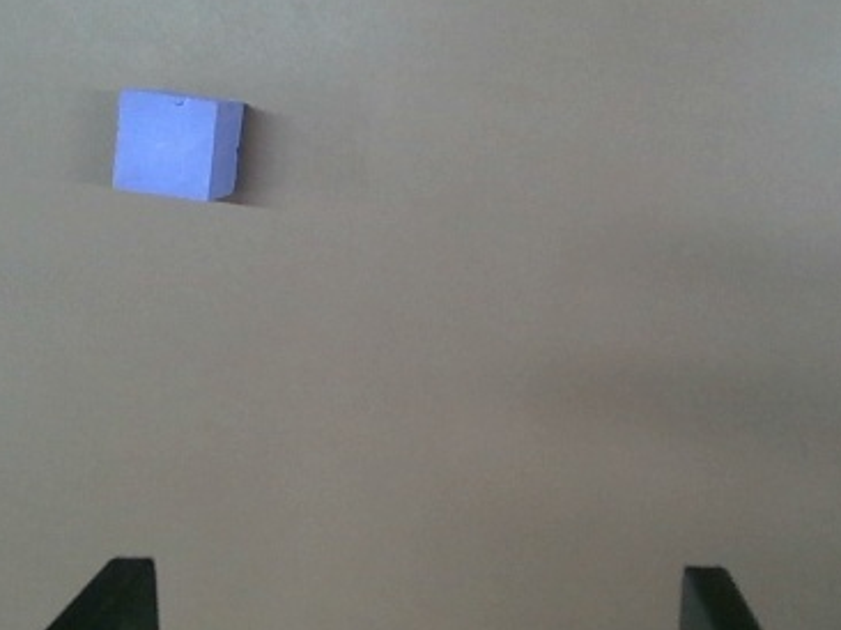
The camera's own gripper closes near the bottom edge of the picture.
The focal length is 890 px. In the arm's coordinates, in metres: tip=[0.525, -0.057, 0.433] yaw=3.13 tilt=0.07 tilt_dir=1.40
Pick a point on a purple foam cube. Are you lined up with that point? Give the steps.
Purple foam cube: at (175, 139)
Where the gripper would land: (468, 263)
Error right in the image ~ -0.170 m
Error up in the image ~ 0.087 m
Image right, in the arm's axes = (cos(yaw), sin(yaw)) = (cos(3.13), sin(3.13)) = (-1.000, 0.012)
Image up, in the arm's axes = (-sin(yaw), cos(yaw)) = (-0.012, -1.000)
Move = error right * image right + error up * image up = -0.170 * (-1.000, 0.012) + 0.087 * (-0.012, -1.000) = (0.169, -0.089) m
New position = tip + move = (0.525, -0.057) + (0.169, -0.089) = (0.694, -0.146) m
Length of the move = sqrt(0.169**2 + (-0.089)**2) = 0.191 m
Lined up (within 0.02 m)? 0.191 >= 0.02, so no
